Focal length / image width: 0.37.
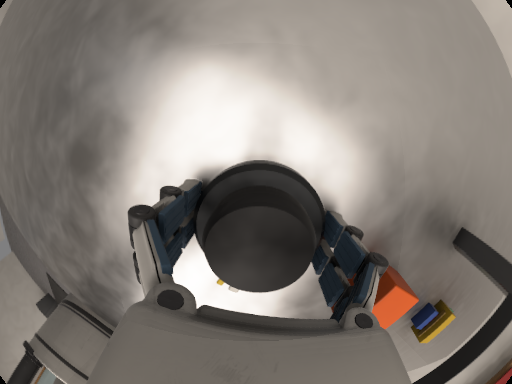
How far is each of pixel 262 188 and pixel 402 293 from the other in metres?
0.16

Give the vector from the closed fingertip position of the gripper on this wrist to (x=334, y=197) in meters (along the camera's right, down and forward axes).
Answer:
(0.062, -0.023, 0.002)

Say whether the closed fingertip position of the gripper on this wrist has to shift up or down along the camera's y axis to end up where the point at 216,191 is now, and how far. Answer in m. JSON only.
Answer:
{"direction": "up", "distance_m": 0.028}

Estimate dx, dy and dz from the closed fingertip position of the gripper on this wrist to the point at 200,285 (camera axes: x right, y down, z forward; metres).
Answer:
(-0.063, 0.073, 0.036)

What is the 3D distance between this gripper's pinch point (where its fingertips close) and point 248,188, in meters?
0.04

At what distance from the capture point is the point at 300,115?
129 millimetres

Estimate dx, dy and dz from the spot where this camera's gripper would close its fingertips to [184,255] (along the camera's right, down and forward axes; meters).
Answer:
(-0.073, 0.034, 0.023)

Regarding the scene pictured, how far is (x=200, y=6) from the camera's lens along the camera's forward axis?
0.322 ft

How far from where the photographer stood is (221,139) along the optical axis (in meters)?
0.14

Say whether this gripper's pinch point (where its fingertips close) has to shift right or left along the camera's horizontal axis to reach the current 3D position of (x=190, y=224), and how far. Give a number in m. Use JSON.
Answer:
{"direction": "left", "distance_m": 0.053}

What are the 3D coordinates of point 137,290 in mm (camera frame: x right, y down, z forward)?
(-157, 131, 194)

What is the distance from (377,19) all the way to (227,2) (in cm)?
13.3

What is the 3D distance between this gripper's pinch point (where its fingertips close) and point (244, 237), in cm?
4.4

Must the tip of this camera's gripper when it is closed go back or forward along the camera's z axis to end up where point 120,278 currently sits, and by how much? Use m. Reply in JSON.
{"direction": "forward", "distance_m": 0.043}

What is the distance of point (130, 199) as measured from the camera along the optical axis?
6.00 inches

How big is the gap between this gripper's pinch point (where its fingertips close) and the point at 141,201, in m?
0.11

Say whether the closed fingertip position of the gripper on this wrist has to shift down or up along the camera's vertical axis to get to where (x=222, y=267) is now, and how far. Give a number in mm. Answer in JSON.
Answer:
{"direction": "down", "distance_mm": 20}

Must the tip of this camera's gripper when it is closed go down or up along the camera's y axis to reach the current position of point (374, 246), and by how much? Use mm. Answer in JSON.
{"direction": "down", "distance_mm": 28}

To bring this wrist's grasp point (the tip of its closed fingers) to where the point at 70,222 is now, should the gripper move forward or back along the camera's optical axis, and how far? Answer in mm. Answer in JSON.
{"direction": "forward", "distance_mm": 20}

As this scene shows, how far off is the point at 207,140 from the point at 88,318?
1.824 feet
